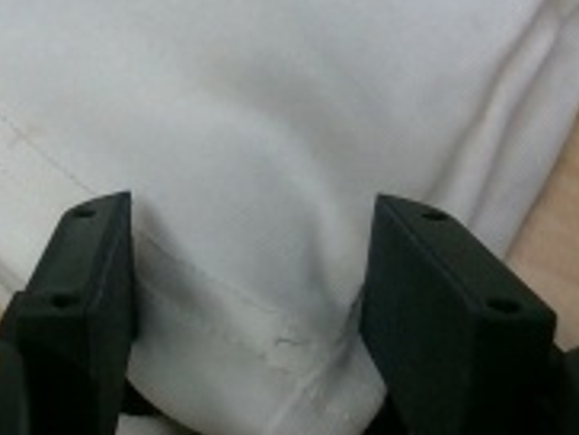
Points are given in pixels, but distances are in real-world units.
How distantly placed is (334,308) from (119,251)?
29mm

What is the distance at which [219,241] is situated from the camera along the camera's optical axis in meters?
0.094

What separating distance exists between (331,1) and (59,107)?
4.6 centimetres

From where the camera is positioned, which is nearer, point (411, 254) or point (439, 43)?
point (411, 254)

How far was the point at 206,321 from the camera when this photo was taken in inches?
3.61

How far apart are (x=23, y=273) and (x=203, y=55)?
0.139 ft

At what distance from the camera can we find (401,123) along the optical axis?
0.335 ft

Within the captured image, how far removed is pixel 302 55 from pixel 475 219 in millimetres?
34

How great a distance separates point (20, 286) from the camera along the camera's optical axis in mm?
97

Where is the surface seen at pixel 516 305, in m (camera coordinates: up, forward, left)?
(-0.009, 0.072, -0.022)

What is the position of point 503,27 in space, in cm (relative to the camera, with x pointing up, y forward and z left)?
(2.8, 10.6, -3.1)

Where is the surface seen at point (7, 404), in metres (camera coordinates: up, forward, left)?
(-0.016, 0.058, 0.025)

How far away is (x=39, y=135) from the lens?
10.7cm

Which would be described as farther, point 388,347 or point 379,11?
point 379,11

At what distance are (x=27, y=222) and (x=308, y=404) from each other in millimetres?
49

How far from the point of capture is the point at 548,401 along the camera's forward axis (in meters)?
0.071

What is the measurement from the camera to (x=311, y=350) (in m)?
0.090

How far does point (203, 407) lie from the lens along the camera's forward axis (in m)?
0.089

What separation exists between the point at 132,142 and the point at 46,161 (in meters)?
0.015

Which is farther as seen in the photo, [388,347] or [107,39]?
[107,39]

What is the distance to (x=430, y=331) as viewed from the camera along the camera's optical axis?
0.258 ft
